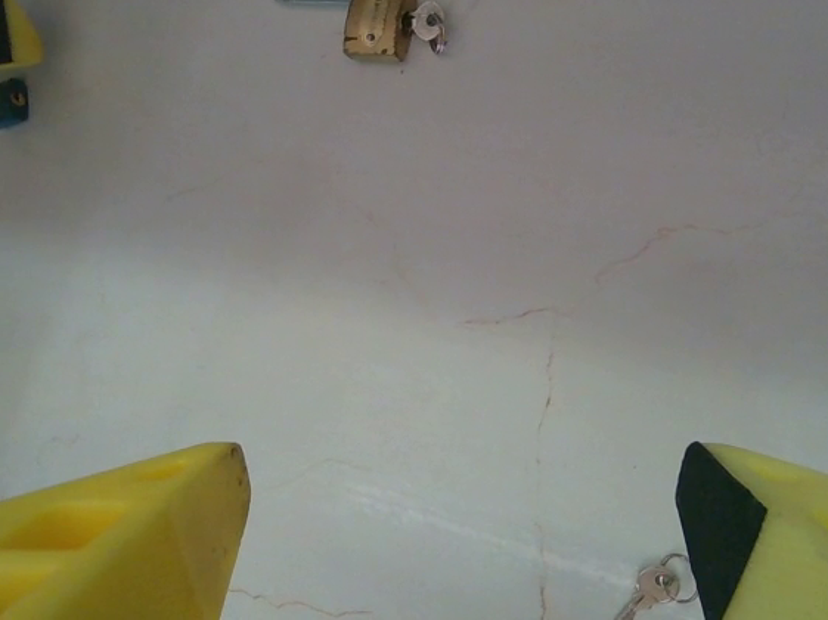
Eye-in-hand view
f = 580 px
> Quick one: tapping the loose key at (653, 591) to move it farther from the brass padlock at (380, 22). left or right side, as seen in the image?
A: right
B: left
B
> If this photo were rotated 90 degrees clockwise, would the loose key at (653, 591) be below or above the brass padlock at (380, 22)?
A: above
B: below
B
